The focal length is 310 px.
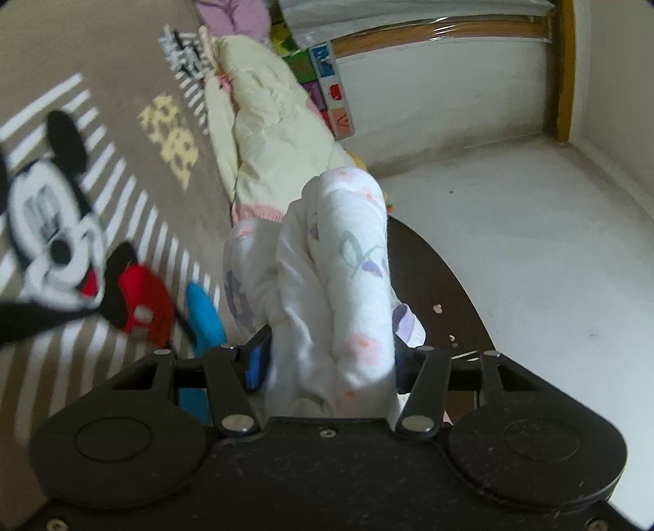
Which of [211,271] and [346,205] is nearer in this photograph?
[346,205]

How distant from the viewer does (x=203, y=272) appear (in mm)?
385

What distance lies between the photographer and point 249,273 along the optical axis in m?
0.150

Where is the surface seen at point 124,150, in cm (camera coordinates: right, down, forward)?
(-22.7, -12.5, 26.7)

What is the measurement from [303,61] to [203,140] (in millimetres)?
978

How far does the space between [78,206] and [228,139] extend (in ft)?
1.451

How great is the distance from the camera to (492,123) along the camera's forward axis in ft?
5.200

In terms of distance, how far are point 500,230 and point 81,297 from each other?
56.96 inches

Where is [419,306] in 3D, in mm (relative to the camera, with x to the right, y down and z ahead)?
(311, 148, 1013)

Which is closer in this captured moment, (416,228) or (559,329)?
(559,329)

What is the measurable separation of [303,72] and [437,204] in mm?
917

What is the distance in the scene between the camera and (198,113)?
1.668ft

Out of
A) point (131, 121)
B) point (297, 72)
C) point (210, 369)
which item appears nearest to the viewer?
point (210, 369)

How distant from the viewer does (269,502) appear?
39 mm

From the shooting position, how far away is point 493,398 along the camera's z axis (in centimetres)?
6.3

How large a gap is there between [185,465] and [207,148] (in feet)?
1.844

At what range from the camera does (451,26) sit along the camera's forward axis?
43.68 inches

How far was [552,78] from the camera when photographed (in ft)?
4.362

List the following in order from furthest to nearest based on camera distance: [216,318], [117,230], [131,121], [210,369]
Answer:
[216,318], [131,121], [117,230], [210,369]

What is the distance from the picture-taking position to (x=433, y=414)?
0.061m

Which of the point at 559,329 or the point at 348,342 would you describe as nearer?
the point at 348,342

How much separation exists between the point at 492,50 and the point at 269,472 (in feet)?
6.367

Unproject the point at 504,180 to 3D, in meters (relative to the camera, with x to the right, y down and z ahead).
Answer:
(0.956, -0.451, 1.421)
